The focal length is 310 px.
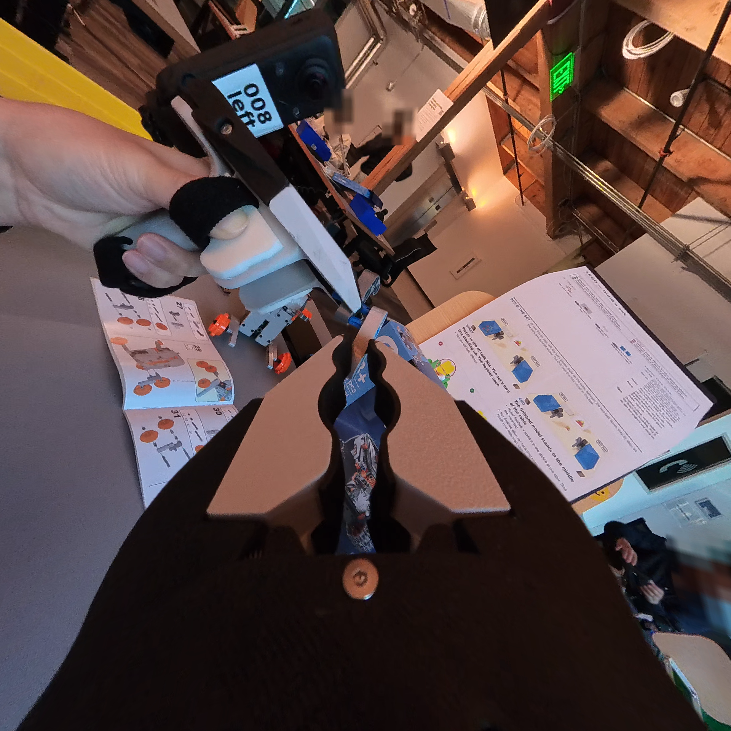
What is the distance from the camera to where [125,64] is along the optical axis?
101.22 inches

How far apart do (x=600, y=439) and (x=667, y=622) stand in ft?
6.806

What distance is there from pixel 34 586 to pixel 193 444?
148 millimetres

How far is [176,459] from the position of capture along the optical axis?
0.314 meters

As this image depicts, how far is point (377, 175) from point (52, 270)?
3.616 m

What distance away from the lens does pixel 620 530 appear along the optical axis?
6.592 feet

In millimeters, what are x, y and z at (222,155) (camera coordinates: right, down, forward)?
(-70, -103, 151)

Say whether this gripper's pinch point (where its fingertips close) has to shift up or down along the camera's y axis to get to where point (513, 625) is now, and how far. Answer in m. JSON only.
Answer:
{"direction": "down", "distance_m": 0.051}

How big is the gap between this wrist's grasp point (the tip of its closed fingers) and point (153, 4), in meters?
1.733

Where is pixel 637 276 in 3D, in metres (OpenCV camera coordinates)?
(3.212, -1.045, 3.622)

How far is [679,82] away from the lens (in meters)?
2.752

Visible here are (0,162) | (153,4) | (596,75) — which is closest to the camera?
(0,162)

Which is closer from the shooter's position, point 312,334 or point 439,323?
point 439,323

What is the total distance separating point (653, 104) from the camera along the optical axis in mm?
3128

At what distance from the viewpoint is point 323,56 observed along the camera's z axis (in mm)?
181

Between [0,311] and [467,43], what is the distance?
7.038 m

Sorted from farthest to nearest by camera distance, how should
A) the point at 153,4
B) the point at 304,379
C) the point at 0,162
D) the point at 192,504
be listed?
1. the point at 153,4
2. the point at 0,162
3. the point at 304,379
4. the point at 192,504

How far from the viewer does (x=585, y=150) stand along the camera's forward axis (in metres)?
4.453

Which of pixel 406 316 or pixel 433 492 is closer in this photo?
pixel 433 492

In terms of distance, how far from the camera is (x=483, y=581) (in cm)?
5.0

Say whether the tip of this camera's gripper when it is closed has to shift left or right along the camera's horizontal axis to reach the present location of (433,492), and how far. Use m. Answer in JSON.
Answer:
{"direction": "right", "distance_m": 0.017}

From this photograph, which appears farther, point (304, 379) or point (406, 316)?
point (406, 316)

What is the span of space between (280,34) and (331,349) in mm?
194

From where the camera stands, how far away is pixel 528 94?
4453 millimetres

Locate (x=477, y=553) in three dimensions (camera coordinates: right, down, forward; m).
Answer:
(0.021, 0.035, 0.057)

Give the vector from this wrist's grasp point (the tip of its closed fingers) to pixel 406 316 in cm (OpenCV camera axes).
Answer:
(66.4, -76.5, 476.4)

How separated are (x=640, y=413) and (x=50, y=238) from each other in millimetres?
756
